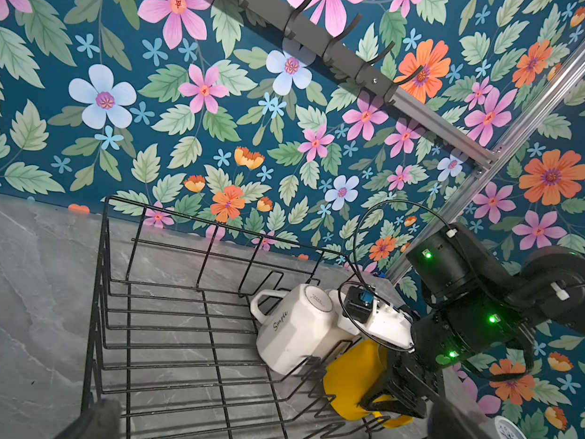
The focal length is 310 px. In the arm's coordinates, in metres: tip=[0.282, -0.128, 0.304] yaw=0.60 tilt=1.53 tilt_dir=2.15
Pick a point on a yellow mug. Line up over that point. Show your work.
Yellow mug: at (355, 376)
Going straight down, the gripper lands: below the picture
Error right in the picture: about 0.229 m
Error up in the picture: about 0.228 m
Picture right, in the arm's axes = (cos(yaw), sin(yaw)) = (cos(0.60), sin(0.60)) = (0.825, 0.565)
Picture up, in the arm's axes = (-sin(yaw), cos(yaw)) = (-0.565, 0.825)
Move = error right * picture right + error up * picture up = 0.229 * (0.825, 0.565) + 0.228 * (-0.565, 0.825) = (0.060, 0.317) m
Target = tip + move = (0.282, -0.128) + (0.060, 0.317) = (0.342, 0.189) m
Length of the move = sqrt(0.060^2 + 0.317^2) = 0.323 m
Lined up to begin with (within 0.02 m)? 0.323 >= 0.02, so no
